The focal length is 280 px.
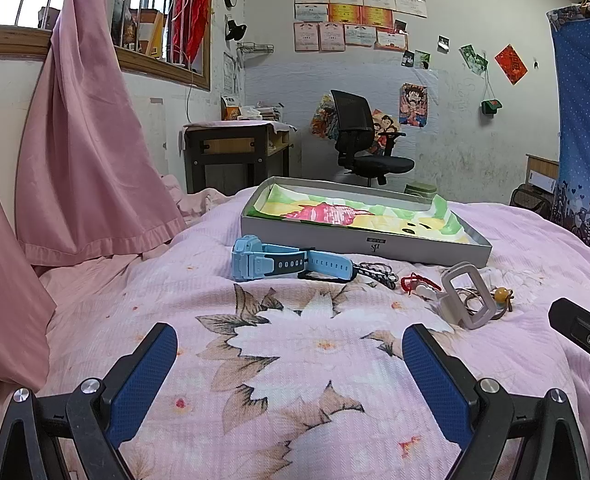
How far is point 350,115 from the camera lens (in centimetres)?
188.8

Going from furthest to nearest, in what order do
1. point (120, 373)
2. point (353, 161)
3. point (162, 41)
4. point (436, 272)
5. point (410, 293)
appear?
1. point (353, 161)
2. point (162, 41)
3. point (436, 272)
4. point (410, 293)
5. point (120, 373)

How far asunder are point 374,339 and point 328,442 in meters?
0.080

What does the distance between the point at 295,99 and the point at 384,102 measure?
0.743 m

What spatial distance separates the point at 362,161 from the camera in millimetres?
1806

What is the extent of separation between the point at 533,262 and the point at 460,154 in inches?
87.57

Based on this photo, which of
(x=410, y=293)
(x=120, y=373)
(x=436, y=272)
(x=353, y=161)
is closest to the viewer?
(x=120, y=373)

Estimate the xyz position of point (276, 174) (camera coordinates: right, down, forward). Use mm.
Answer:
(-152, -543, 2313)

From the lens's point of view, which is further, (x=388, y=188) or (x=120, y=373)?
(x=388, y=188)

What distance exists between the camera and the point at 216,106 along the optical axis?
5.052 feet

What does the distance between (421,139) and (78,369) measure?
2.533m

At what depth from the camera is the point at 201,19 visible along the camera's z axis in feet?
3.588

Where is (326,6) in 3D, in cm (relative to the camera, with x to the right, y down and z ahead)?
(27.7, -196.9, 178.0)

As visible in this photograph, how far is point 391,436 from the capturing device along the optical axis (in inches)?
4.47

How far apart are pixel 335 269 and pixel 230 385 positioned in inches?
5.65

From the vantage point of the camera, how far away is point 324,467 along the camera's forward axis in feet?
0.340

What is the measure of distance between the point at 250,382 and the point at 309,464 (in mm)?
60

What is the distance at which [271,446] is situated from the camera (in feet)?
0.378

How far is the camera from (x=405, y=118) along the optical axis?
2.096m

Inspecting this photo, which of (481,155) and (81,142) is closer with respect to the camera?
(81,142)

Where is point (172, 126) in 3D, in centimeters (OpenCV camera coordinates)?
(-51.1, -47.7, 103.9)

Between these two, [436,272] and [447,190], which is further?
[447,190]

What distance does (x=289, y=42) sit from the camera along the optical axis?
1935mm
